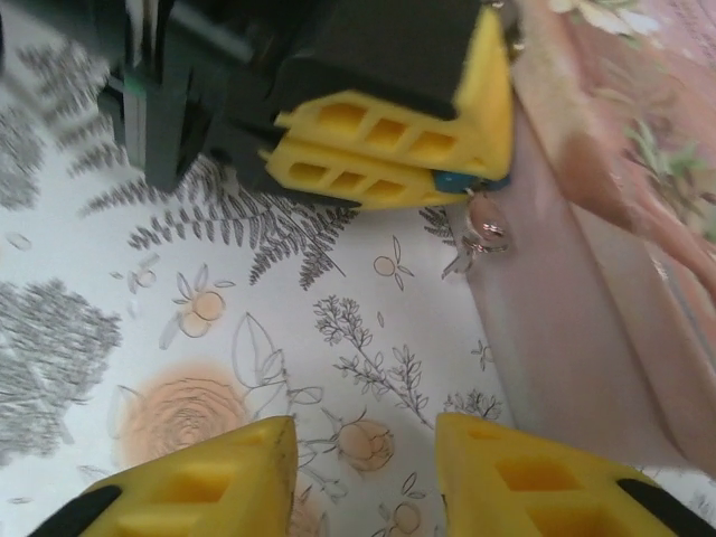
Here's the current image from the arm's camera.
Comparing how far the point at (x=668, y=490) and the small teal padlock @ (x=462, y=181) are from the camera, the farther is the point at (x=668, y=490).
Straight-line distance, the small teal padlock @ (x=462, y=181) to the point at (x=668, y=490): 14.0 cm.
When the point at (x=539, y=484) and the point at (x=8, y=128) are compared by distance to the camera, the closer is the point at (x=539, y=484).
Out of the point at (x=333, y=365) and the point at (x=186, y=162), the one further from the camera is the point at (x=333, y=365).
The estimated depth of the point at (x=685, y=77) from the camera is 11.2 cm.
